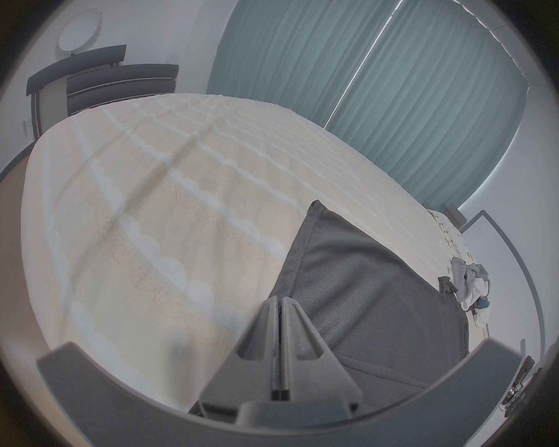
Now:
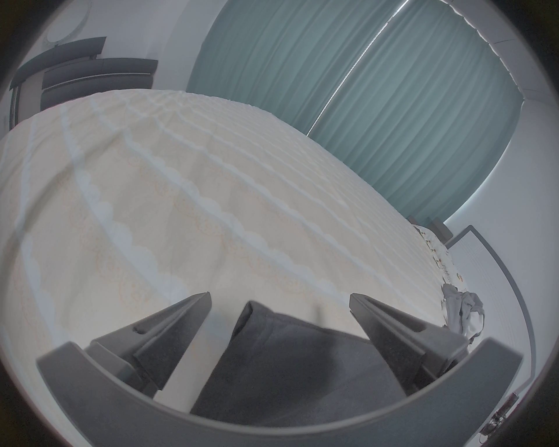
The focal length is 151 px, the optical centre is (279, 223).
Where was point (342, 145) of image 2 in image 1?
[357, 135]
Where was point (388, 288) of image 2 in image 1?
[391, 229]
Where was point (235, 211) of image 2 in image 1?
[294, 171]
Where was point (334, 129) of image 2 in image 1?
[349, 121]
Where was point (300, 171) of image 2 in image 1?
[324, 155]
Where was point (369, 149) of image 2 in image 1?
[383, 138]
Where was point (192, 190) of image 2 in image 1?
[270, 160]
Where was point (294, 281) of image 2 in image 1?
[329, 204]
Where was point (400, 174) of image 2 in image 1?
[414, 161]
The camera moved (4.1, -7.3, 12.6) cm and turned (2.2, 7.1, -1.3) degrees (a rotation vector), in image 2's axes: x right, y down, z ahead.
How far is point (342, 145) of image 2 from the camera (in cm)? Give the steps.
Same point in image 1: (357, 135)
Lens distortion: too large to triangulate
Estimated depth ≈ 116.4 cm
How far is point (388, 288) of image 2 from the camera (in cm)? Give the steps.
Same point in image 1: (391, 229)
Lens distortion: too large to triangulate
Estimated depth ≈ 19.9 cm
